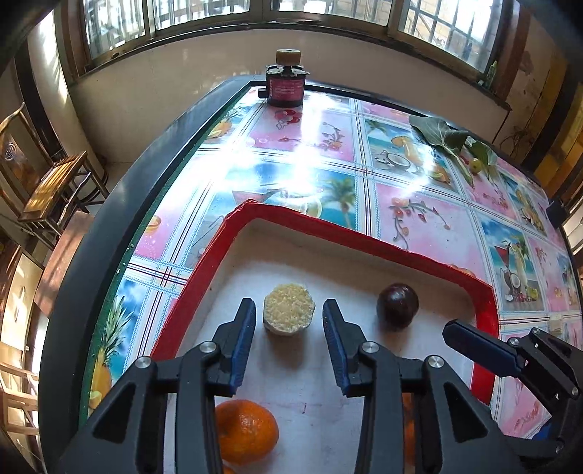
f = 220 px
The distance between the lens and the pale chunk located at (289,314) is 4 inches.
The straight-line distance between the pale chunk located at (289,314) and point (112,267) is 6 inches.
The depth offset of point (316,121) relative to point (107,224) is 4 inches.
From the lens, point (438,229) is about 7 inches away.
